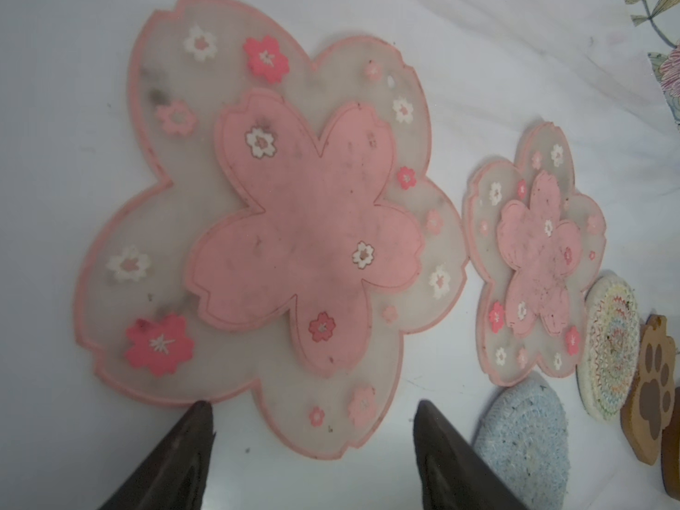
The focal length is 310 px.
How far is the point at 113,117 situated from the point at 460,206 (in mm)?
149

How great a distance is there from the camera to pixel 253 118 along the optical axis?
0.10 meters

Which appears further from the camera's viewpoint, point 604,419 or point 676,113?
point 676,113

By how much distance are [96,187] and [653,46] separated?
530 millimetres

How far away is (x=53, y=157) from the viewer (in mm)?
73

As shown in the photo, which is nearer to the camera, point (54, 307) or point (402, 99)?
point (54, 307)

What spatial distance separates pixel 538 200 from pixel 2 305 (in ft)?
0.82

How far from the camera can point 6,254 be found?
0.07m

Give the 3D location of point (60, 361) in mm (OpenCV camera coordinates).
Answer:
(-72, 26, 75)

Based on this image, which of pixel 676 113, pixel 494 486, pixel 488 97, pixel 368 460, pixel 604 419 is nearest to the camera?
pixel 494 486

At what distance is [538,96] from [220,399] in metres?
0.24

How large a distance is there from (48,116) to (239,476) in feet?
0.37

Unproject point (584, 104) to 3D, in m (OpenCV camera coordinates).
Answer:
(0.182, -0.107, 0.247)

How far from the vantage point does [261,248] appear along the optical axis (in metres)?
0.10

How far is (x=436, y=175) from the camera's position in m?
0.15

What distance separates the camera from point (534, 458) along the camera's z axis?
19.8cm

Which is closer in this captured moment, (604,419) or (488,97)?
(488,97)

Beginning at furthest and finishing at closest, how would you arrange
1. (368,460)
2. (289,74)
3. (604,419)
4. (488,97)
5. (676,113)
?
1. (676,113)
2. (604,419)
3. (488,97)
4. (368,460)
5. (289,74)

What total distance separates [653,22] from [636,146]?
141 millimetres

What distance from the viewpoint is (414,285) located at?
0.15 meters

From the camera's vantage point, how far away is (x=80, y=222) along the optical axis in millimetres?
76

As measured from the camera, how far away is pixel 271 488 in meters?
0.11

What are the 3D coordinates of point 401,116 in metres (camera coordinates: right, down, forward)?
(0.027, -0.058, 0.140)
